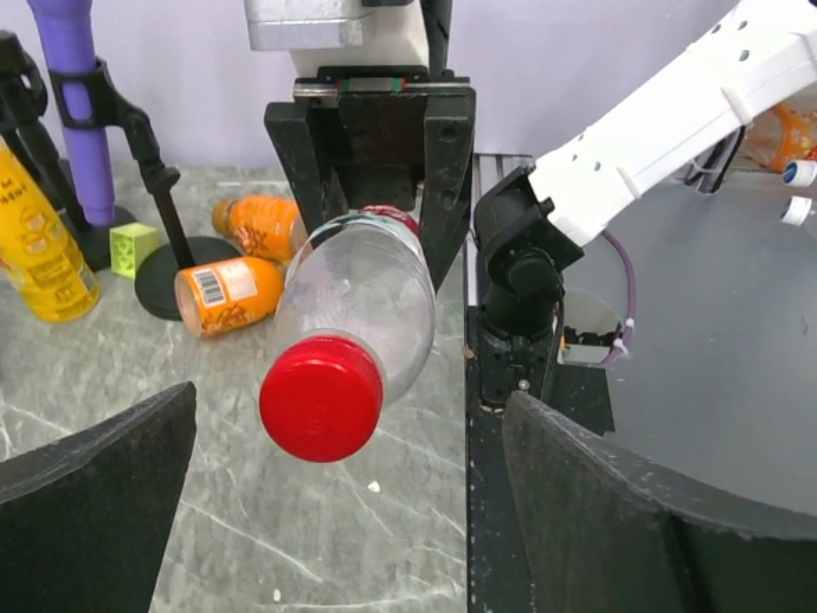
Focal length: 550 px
Operator: Dragging both straight at the camera, does the red cap at [321, 396] reach it before the purple microphone?
Robot: yes
Operator: Is a rightward sweep from the image centre the one that risks meeting the yellow bottle at [25, 235]?
Robot: no
Operator: Which is horizontally closer to the image's right edge, the purple microphone or the red cap at [321, 396]?
Robot: the red cap
Operator: After rotating the image 360 degrees, is the red cap at [321, 396] on the left or right of the purple microphone?
Robot: right
Operator: If the gripper sweeps from the far left of the camera view to the far right, does it pass the yellow bottle at [25, 235] after or before passing its current position?
Robot: before
Operator: Under the rule 'ignore the yellow bottle at [25, 235] unless it is the farther of it and the red cap at [321, 396] from the lens', is the yellow bottle at [25, 235] ignored?
Robot: no
